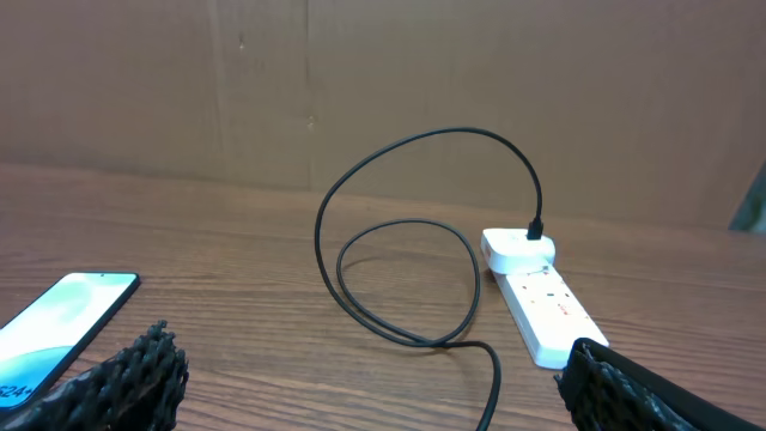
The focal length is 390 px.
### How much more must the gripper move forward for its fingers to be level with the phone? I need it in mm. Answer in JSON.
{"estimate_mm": 175}

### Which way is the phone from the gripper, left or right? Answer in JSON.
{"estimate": "left"}

